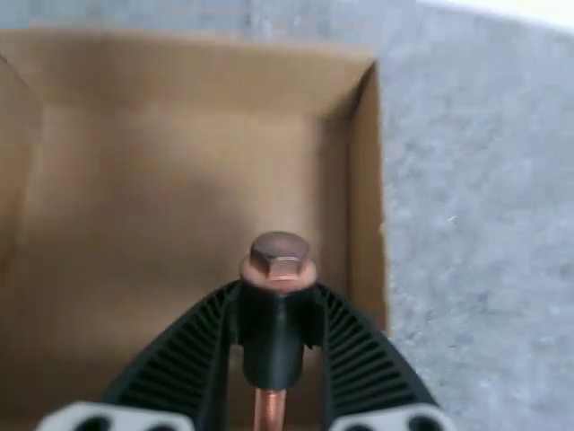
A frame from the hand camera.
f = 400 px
The range from the camera to the sleeved bolt at <279, 257> is 0.107 meters.
Looking at the surface at <119, 144> and the surface at <39, 53>, the one further back is the surface at <119, 144>.
Measured in 3D, the distance from the surface at <468, 321> to the cardboard box at <363, 180> is 0.083 meters.
In camera coordinates, the cardboard box at <363, 180> has a depth of 0.185 meters.
The range from the camera to the surface at <24, 377> is 0.172 meters.
The straight-line distance between the sleeved bolt at <279, 257> and the surface at <61, 360> is 0.130 meters.
Measured point to point, the surface at <492, 255> and the surface at <119, 144> are 0.196 meters apart.
